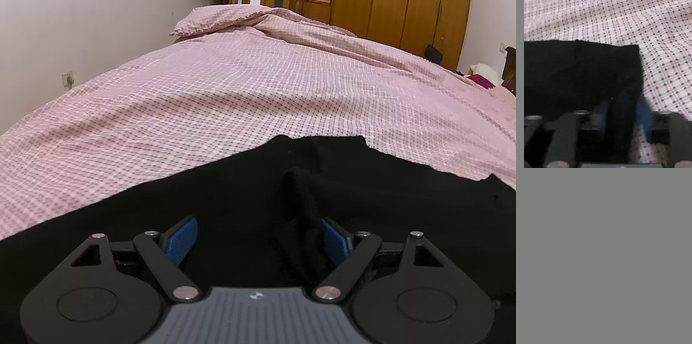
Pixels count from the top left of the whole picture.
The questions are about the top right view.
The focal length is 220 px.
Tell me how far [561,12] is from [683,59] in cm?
20.8

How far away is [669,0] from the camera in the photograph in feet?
0.88

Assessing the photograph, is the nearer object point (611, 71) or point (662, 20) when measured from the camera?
point (611, 71)

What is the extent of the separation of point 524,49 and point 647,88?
6.20 inches

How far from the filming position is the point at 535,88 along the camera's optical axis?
17.9cm

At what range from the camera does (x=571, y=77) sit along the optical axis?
18.1 cm

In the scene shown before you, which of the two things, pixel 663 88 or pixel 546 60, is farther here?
pixel 546 60

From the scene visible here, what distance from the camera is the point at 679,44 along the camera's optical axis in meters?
0.20

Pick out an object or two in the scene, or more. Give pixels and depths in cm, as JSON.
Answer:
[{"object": "garment", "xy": [548, 75], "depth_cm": 18.9}]

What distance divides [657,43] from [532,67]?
127 millimetres

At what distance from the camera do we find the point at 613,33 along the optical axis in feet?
0.80

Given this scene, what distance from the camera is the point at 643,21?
0.789 ft

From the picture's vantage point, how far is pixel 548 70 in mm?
196

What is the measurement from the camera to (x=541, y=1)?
382 millimetres

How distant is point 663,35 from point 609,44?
5.8 centimetres

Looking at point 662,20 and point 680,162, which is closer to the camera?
point 680,162

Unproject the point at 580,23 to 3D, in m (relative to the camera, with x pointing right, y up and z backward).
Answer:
(-0.037, 0.080, -0.282)

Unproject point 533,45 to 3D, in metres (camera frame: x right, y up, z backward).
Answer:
(-0.089, 0.043, -0.247)
